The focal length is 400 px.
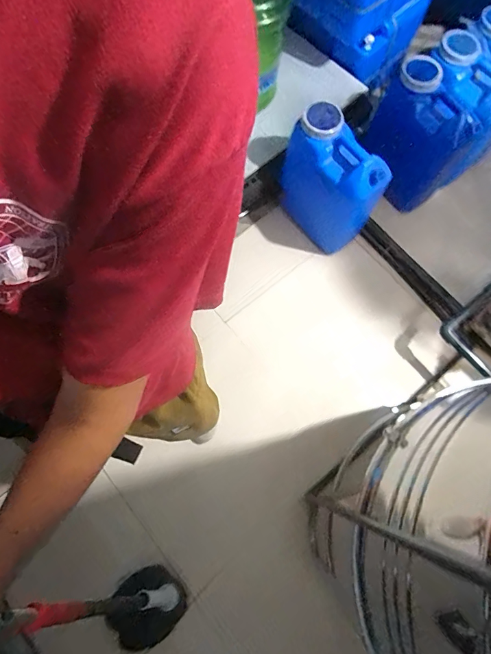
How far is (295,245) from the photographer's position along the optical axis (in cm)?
151.9

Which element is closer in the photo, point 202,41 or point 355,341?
point 202,41

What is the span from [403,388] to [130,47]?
1429 mm

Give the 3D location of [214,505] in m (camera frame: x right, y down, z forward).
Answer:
(-0.117, 0.669, 1.505)

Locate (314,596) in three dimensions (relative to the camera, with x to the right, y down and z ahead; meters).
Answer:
(0.226, 0.883, 1.318)

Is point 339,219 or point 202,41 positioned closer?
point 202,41

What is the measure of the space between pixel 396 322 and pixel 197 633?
1274 mm

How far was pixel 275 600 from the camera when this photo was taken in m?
1.350

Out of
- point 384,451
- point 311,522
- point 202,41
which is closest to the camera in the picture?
point 202,41

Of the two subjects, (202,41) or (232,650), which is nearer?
(202,41)

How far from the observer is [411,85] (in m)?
1.288

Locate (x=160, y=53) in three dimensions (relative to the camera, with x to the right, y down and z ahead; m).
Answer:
(-0.034, -0.109, 0.159)

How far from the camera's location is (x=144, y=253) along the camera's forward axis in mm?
224

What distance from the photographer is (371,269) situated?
5.062ft

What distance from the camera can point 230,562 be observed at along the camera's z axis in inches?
56.00

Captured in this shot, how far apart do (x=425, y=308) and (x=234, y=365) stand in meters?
0.775

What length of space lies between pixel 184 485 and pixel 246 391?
43.5 centimetres

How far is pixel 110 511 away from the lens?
4.089ft

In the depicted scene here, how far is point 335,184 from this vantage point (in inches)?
47.24

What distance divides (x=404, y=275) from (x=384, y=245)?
0.138m

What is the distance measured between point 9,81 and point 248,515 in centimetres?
152.2

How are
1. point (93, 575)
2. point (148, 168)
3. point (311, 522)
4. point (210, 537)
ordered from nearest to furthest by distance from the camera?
point (148, 168), point (93, 575), point (311, 522), point (210, 537)

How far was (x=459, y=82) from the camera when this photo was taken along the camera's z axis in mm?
1287
